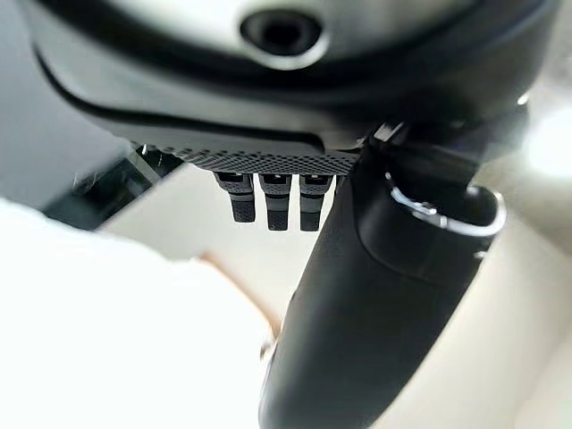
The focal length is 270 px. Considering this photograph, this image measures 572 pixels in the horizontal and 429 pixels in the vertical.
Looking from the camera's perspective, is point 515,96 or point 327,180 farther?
point 327,180

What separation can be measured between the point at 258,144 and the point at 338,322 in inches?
2.02

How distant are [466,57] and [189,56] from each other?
0.147ft

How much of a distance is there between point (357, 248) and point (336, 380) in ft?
0.150

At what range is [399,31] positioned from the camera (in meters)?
0.041

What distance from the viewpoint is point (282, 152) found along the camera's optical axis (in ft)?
0.247

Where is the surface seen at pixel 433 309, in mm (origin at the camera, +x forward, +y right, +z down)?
(64, 32, 20)

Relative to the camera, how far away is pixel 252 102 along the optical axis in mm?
53

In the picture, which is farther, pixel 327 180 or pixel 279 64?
pixel 327 180

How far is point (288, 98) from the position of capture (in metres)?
0.052

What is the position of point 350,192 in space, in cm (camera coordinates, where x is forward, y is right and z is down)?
(6.6, 1.3, -0.8)

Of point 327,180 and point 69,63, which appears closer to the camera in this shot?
point 69,63

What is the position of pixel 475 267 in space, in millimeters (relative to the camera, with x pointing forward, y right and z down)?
(59, 39, 9)

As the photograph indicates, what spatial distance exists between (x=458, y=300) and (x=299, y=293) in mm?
44

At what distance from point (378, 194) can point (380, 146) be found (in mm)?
11

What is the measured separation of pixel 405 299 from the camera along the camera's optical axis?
0.210ft

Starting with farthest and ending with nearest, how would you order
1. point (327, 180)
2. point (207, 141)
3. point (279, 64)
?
point (327, 180) > point (207, 141) > point (279, 64)

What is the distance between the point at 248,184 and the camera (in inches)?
5.62

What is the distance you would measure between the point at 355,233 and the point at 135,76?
5.4 centimetres

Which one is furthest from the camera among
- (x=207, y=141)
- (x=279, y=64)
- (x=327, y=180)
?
(x=327, y=180)

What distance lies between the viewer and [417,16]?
0.132ft

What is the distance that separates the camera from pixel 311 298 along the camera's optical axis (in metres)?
0.080

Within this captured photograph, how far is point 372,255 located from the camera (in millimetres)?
62
